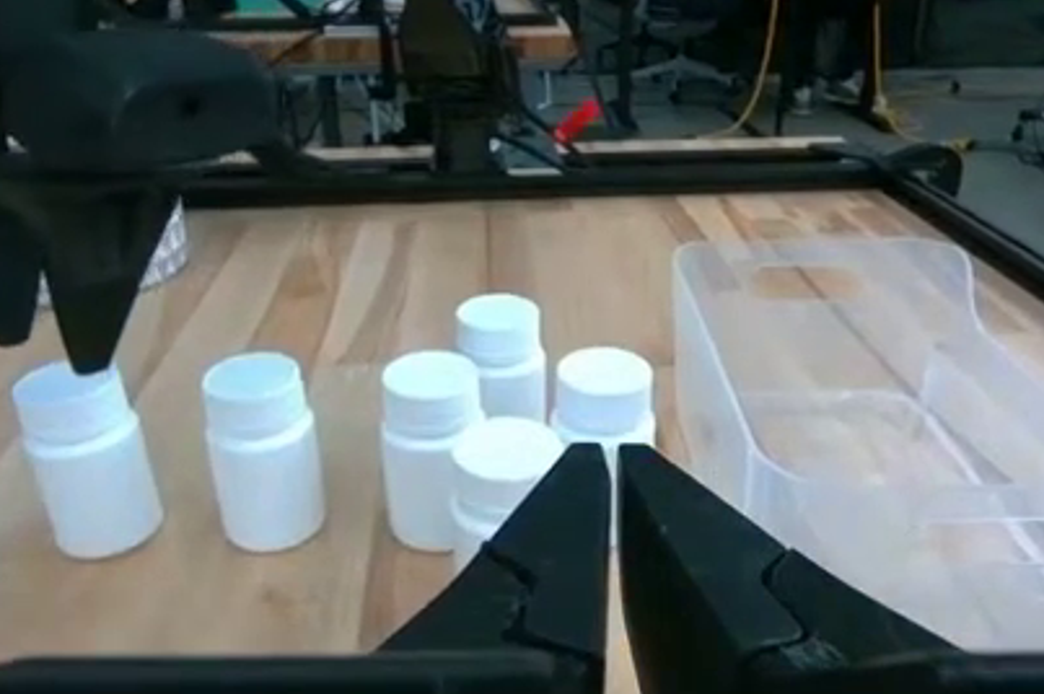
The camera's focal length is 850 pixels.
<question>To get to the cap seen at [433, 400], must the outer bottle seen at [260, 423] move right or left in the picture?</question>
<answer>right</answer>
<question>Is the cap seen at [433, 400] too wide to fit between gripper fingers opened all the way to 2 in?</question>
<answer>no</answer>
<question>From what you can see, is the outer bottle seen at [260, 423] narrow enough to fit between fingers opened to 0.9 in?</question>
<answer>no</answer>
